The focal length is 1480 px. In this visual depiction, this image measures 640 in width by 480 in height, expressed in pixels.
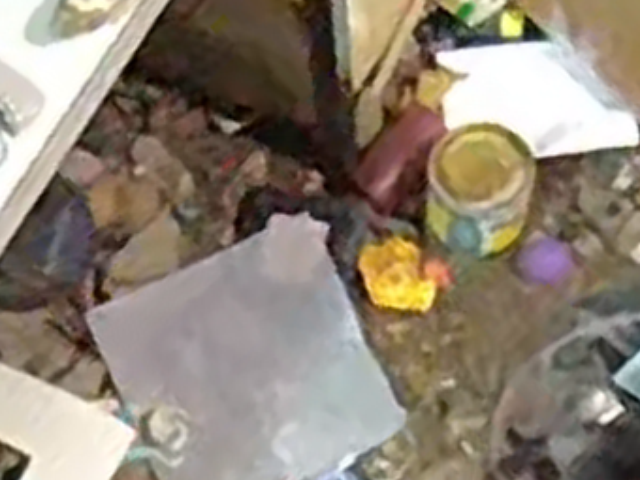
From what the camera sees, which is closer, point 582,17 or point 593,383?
point 593,383

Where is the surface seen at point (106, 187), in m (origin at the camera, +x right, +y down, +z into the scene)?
(-0.233, -0.057, 1.598)

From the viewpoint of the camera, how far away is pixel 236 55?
1564 millimetres

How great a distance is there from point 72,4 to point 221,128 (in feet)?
2.445

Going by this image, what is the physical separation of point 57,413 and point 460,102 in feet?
1.815

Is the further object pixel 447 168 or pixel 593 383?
pixel 447 168

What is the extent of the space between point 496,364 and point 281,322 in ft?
0.733

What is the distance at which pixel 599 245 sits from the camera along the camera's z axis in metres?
1.555

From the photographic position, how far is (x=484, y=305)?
1536 mm

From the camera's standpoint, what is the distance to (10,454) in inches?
57.80

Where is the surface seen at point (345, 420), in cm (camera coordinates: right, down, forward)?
(2.5, 18.2, 149.3)

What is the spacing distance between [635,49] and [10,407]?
2.418 feet

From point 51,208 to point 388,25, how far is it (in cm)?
41.2

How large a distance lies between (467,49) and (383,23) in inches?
4.26

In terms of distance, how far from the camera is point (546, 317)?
153.1 cm

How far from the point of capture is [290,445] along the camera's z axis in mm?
1481

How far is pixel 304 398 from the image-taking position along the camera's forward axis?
4.916 feet

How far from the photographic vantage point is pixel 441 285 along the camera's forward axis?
5.075 ft

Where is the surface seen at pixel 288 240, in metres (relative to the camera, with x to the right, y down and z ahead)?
(-0.033, 0.000, 1.539)

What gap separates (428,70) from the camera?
1669 mm
